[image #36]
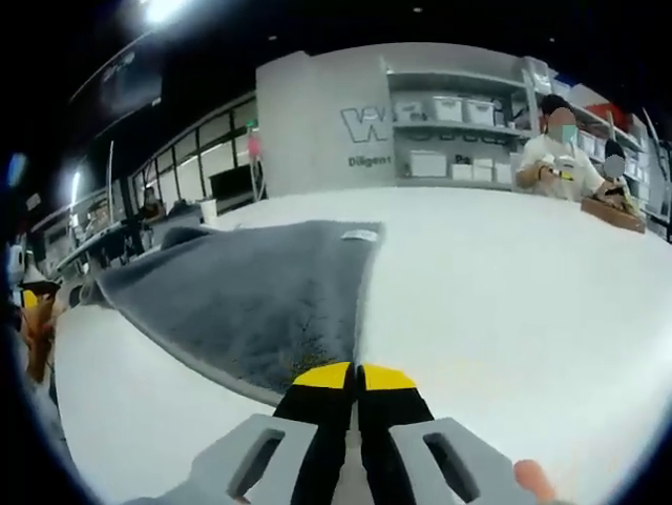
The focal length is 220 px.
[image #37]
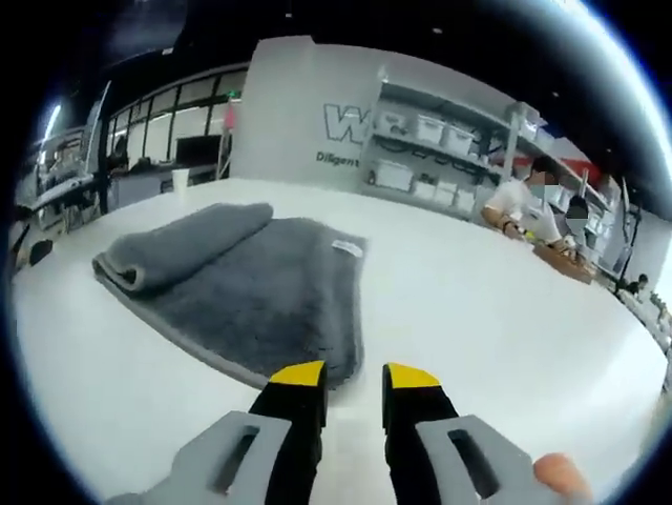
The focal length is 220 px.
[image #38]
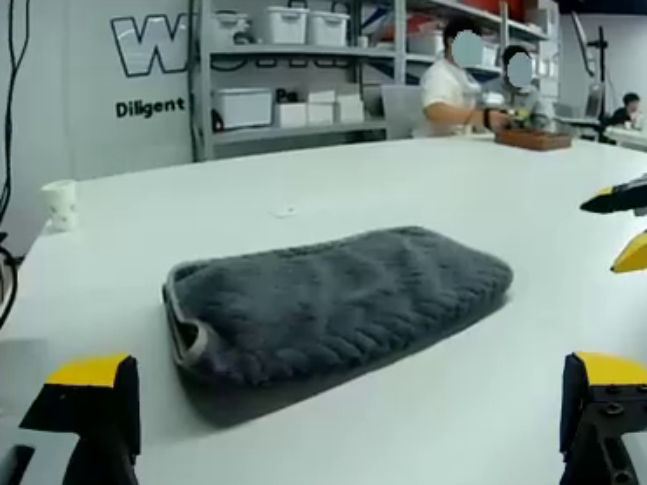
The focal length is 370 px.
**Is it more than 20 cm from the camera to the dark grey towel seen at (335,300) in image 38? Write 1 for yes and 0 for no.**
1

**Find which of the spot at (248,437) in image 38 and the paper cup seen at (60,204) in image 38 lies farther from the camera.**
the paper cup seen at (60,204) in image 38

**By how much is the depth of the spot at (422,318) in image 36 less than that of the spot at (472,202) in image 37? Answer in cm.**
205.6 cm

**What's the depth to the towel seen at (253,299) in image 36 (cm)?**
about 18.6 cm

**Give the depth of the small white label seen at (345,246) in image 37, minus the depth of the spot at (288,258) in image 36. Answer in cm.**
9.5 cm

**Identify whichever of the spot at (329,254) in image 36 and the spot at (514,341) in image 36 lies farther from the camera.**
the spot at (329,254) in image 36

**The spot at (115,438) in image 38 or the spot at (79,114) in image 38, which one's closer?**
the spot at (115,438) in image 38

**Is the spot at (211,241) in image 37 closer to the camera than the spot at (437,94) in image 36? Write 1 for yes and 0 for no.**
1

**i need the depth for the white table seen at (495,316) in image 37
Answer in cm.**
about 26.4 cm

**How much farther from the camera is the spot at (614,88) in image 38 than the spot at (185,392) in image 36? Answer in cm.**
425.6 cm

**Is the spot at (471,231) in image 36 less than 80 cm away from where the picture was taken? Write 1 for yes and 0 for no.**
1

